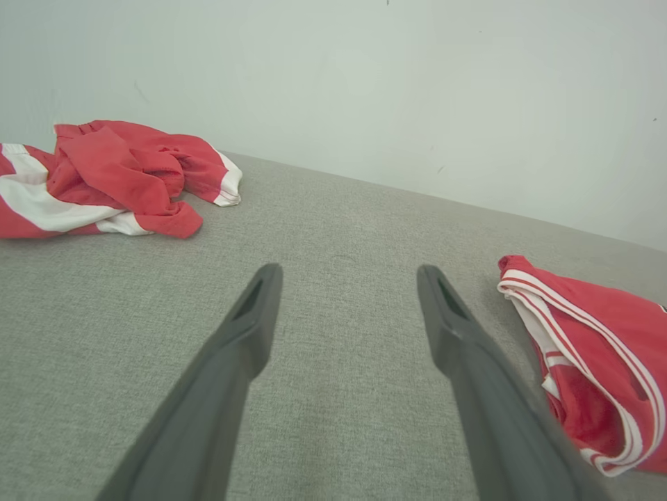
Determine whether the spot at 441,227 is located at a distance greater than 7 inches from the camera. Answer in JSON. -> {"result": true}
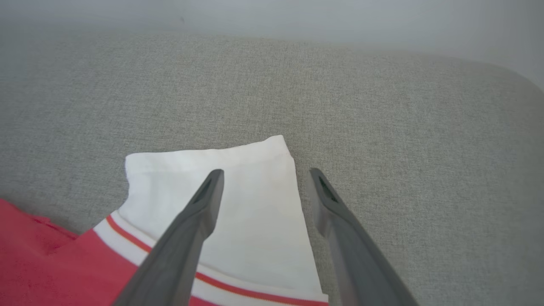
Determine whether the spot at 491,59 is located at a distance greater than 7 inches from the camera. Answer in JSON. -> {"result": true}
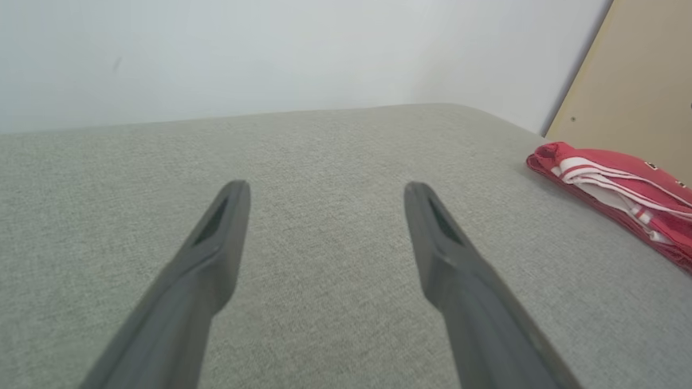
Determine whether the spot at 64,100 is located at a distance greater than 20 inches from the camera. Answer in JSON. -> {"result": false}
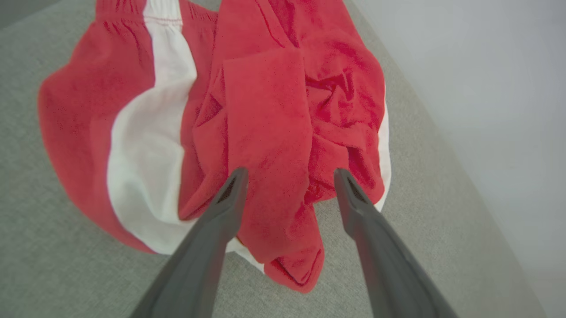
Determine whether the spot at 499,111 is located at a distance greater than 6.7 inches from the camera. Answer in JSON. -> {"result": true}
